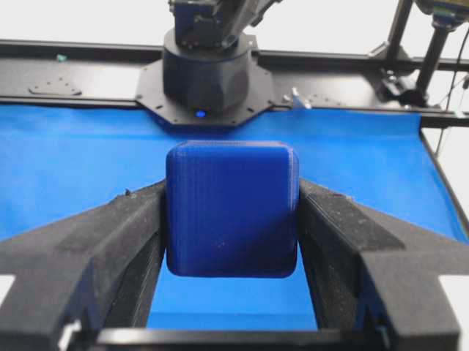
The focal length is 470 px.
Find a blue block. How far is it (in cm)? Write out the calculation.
Pixel: (233, 190)
Opposite edges: (168, 209), (295, 209)
Apparent size = 295 − 168 = 127 px
True size ≈ 3.9 cm
Depth = focal length × true size ÷ apparent size = 470 × 3.9 ÷ 127 = 14.4 cm
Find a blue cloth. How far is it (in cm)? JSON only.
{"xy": [69, 159], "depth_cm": 59.3}
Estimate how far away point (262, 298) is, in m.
0.459
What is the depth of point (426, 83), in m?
0.760
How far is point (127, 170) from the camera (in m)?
0.584
